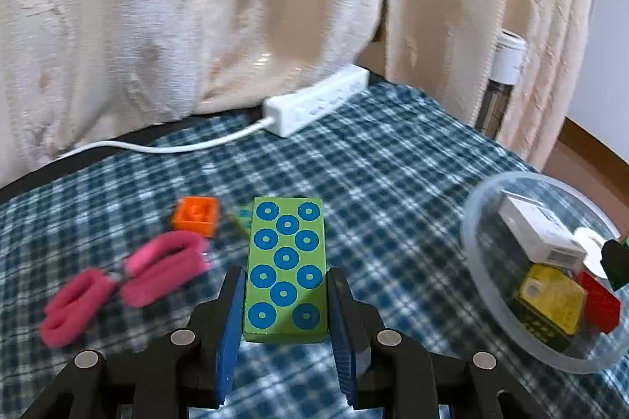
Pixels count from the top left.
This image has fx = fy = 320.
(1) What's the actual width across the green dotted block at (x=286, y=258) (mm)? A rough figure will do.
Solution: 29mm
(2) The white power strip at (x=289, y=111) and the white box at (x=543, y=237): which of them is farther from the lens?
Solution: the white power strip
